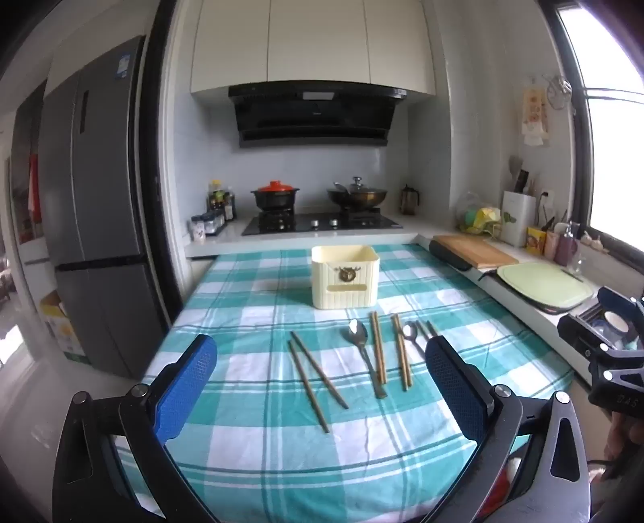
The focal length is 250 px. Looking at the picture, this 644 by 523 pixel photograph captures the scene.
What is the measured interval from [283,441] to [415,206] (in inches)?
57.98

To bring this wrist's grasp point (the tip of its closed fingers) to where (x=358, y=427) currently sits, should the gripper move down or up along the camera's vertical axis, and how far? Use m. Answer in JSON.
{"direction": "down", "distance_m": 0.196}

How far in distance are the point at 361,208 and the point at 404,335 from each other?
2.767ft

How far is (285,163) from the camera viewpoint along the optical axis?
1.42 metres

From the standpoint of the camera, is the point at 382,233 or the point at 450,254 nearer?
the point at 450,254

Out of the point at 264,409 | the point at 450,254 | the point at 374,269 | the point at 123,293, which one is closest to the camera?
the point at 264,409

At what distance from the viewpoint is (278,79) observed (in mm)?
907

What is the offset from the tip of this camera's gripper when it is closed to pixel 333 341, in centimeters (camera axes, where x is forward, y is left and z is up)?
(36.6, -2.8, -12.0)

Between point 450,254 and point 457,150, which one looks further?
point 457,150

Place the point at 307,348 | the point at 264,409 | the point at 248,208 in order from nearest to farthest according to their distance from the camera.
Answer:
the point at 264,409 → the point at 307,348 → the point at 248,208

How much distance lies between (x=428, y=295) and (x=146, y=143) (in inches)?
44.48

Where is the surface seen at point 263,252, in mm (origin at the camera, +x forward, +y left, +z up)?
(1000, 231, 56)

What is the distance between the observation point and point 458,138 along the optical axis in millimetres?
992

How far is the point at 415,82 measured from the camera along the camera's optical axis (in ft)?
3.18

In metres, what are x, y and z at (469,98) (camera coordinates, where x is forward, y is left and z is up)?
(0.906, -0.783, 0.883)

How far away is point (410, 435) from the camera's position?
275mm

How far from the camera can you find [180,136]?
0.85 meters

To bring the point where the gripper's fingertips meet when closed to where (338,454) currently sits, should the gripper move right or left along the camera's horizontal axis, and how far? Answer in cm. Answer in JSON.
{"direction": "right", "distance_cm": 2.5}

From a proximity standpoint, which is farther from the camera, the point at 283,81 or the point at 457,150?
the point at 457,150

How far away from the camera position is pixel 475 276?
66.6 centimetres

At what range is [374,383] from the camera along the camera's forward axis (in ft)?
1.25

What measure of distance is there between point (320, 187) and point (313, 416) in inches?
54.19

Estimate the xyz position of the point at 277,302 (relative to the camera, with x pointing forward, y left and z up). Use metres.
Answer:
(0.647, 0.111, -0.095)

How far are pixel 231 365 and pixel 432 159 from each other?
1364 mm

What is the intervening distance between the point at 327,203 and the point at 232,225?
611 mm

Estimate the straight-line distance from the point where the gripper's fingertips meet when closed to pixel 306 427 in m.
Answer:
0.26

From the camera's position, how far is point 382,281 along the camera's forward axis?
29.54 inches
